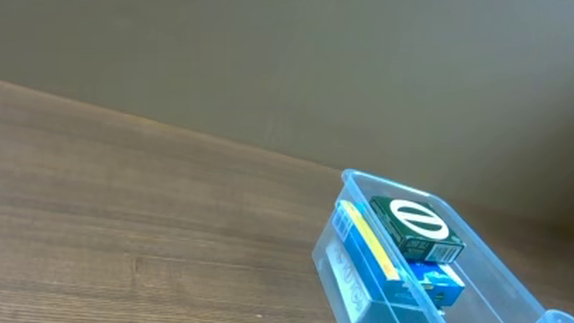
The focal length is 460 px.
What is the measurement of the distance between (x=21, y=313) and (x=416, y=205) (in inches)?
13.18

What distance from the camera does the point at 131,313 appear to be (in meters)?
0.31

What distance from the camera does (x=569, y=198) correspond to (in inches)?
36.88

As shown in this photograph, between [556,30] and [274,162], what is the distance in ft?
1.51

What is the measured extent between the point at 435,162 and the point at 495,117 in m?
0.12

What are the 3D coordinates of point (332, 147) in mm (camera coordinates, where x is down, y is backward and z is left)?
(-20, -707, -68)

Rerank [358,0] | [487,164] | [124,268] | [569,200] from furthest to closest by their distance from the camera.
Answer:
[569,200] → [487,164] → [358,0] → [124,268]

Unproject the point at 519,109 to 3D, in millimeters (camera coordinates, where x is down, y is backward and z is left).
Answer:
(-83, -771, -377)

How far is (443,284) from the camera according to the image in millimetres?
386

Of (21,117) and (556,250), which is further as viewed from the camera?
(556,250)

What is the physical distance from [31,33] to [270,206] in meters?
0.33

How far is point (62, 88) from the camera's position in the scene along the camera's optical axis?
54.6 cm

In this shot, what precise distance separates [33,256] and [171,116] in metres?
0.32

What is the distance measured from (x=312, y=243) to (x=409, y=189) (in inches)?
4.62

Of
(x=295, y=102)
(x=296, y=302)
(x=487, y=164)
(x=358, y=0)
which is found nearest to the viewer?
(x=296, y=302)

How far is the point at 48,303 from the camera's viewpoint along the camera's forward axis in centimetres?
28.7

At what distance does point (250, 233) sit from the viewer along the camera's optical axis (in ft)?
1.52

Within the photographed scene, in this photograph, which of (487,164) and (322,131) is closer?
(322,131)

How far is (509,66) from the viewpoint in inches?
28.32

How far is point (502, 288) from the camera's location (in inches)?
15.49

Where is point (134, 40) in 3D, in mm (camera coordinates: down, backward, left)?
(-143, -543, 180)

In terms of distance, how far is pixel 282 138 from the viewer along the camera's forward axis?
674 mm

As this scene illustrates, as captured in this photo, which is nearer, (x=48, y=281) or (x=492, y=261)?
(x=48, y=281)
